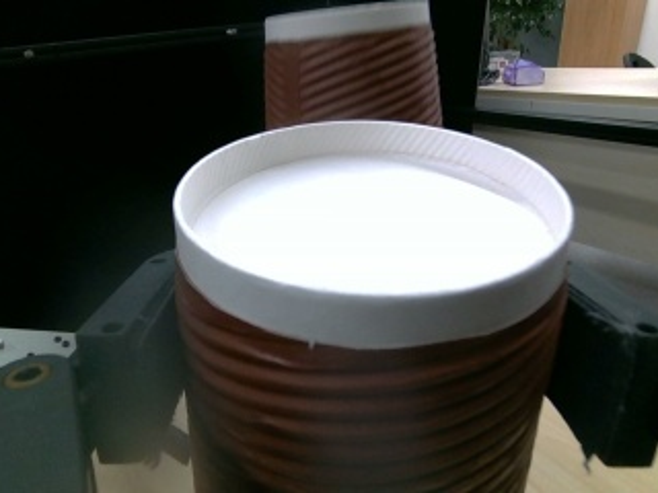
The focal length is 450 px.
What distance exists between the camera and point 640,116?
4.271ft

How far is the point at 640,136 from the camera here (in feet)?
3.254

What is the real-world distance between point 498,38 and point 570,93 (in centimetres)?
330.4

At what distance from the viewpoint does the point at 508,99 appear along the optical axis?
1.595 metres

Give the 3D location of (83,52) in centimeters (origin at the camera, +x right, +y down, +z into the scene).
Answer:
(-60.9, -48.2, 107.8)

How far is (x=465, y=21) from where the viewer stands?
1290 millimetres

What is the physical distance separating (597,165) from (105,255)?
1.556 m

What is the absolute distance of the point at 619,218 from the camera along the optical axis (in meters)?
1.447

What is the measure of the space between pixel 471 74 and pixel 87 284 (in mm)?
1312

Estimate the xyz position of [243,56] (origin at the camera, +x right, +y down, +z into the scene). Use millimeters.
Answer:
(-256, -570, 1325)

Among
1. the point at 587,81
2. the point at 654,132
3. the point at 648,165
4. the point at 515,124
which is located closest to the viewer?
the point at 654,132

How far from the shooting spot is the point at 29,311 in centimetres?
124.2

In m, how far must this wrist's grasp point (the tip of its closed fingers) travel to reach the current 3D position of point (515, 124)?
1.256

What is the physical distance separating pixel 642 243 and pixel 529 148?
1.543 ft

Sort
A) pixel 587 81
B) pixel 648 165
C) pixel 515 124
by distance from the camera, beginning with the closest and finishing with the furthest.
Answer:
pixel 515 124 < pixel 648 165 < pixel 587 81

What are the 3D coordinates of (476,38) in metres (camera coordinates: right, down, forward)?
(0.427, -0.609, 1.310)

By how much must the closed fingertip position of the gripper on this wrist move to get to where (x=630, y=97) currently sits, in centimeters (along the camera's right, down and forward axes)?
(86.4, -43.8, 119.9)

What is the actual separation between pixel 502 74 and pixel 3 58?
1658 mm

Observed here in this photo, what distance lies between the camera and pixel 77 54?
107.1cm

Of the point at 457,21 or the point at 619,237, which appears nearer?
the point at 457,21

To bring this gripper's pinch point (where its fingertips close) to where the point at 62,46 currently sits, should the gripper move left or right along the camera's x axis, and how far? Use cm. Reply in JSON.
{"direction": "left", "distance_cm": 64.8}

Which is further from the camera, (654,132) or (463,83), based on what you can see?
(463,83)

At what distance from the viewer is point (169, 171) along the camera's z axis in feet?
4.331

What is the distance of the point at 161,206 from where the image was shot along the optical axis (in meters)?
1.345

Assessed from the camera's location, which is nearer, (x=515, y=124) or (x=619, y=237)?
(x=515, y=124)

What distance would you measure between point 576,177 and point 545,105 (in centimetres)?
26.1
